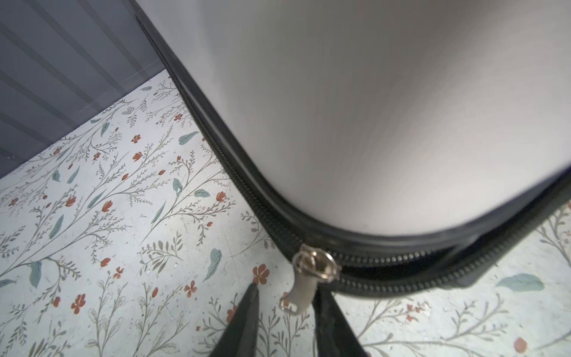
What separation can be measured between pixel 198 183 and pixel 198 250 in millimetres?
78

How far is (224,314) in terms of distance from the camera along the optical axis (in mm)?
169

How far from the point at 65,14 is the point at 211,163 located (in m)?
0.361

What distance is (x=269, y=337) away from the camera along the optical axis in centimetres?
15.4

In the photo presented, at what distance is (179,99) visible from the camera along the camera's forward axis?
1.124 ft

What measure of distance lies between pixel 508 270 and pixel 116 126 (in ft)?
1.708

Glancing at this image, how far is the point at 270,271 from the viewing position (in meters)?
0.177

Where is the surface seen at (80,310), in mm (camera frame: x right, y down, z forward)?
(-208, 125, 202)

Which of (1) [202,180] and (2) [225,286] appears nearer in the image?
(2) [225,286]

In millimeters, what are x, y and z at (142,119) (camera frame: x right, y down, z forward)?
(-247, -95, 342)

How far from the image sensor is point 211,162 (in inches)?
10.07

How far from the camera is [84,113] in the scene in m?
0.412

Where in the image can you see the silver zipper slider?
(315, 264)

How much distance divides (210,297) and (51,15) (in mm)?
482

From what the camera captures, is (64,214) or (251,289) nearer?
(251,289)

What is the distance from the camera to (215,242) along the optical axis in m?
0.203

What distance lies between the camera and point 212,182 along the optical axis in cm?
24.0

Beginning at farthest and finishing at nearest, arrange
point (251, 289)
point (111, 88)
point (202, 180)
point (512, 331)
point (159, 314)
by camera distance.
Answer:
point (111, 88)
point (202, 180)
point (159, 314)
point (512, 331)
point (251, 289)
